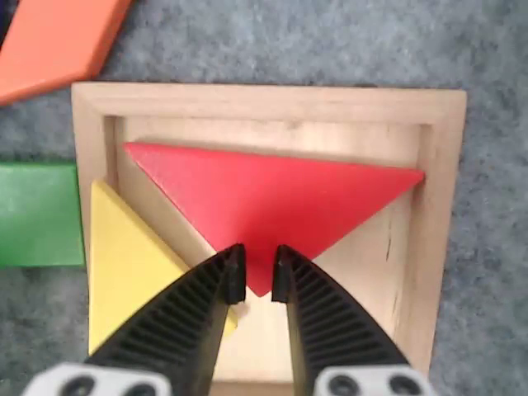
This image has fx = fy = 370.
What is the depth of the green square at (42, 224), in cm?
12.6
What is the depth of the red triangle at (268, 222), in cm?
12.7
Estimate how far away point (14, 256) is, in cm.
12.6
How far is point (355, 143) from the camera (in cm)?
12.2
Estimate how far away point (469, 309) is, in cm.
13.8
